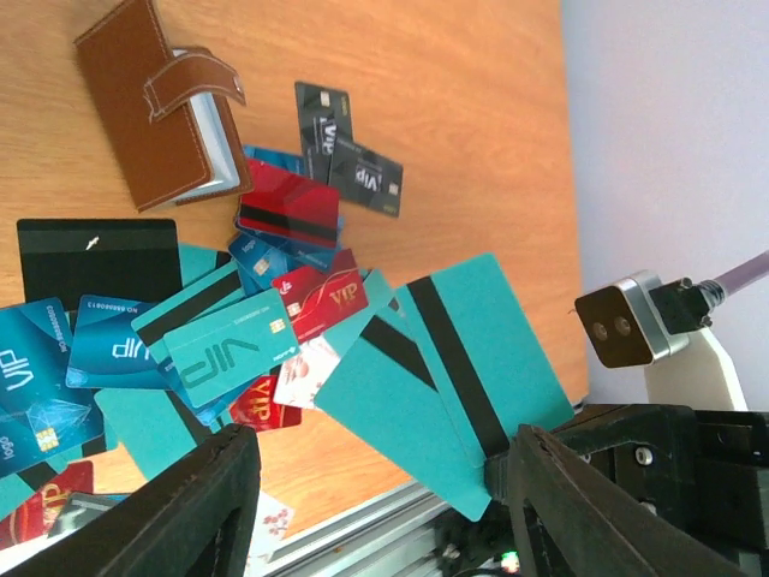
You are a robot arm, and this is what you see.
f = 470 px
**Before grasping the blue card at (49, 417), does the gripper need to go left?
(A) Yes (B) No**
A

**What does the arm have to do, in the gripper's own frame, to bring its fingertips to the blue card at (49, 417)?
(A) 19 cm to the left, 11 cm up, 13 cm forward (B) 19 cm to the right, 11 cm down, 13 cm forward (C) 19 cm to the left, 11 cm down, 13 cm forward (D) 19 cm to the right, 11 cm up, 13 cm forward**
C

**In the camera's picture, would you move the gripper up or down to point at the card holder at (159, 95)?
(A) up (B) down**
A

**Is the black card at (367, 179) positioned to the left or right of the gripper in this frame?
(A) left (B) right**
A

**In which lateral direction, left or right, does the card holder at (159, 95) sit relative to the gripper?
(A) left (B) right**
A

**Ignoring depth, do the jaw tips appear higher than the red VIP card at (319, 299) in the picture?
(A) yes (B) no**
B

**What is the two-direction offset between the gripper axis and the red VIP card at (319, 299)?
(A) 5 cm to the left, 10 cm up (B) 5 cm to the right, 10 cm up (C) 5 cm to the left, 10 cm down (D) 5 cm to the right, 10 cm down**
C

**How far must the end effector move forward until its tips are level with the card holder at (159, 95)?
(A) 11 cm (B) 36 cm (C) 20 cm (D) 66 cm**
C

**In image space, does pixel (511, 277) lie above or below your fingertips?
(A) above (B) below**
A

